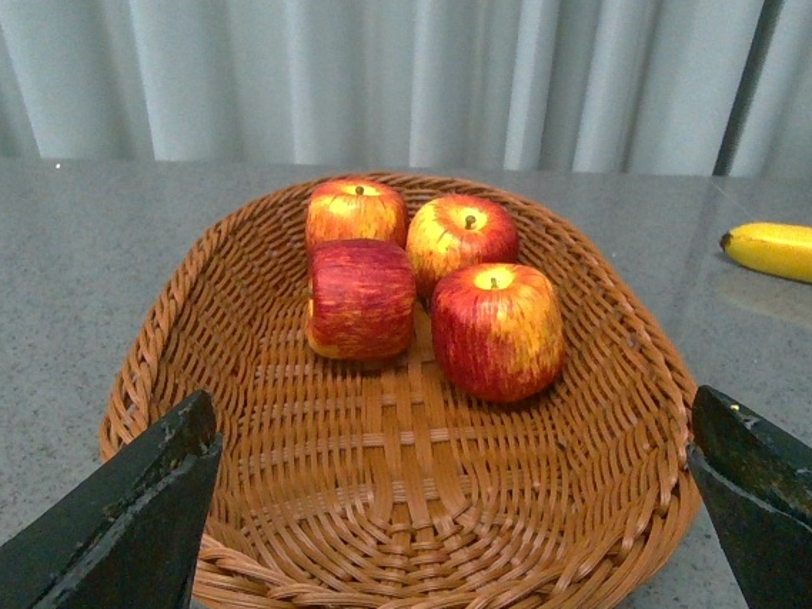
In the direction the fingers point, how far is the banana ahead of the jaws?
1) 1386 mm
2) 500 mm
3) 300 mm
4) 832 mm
3
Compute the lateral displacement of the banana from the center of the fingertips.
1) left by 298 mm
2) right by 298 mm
2
